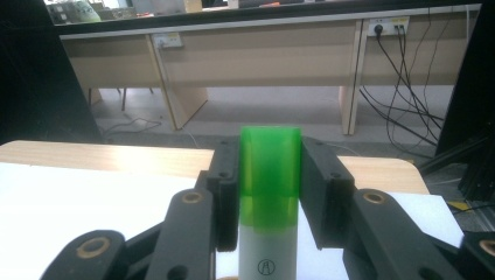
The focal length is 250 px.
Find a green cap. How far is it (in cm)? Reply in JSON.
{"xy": [270, 144], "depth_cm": 9.2}
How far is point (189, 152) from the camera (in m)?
0.443
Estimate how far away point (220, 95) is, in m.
2.276
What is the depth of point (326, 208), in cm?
7.5
